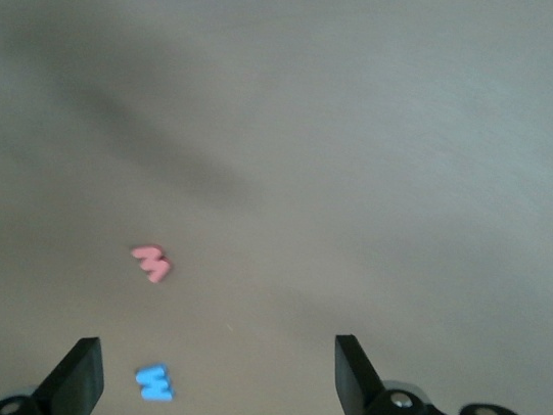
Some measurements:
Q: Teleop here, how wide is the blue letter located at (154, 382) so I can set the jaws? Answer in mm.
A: Somewhere near 33 mm.
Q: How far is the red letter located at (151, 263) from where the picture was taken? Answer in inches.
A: The depth is 14.2 in.
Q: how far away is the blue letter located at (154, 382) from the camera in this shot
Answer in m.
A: Close to 0.400 m.
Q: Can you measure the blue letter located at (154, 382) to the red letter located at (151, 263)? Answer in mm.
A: Looks like 134 mm.
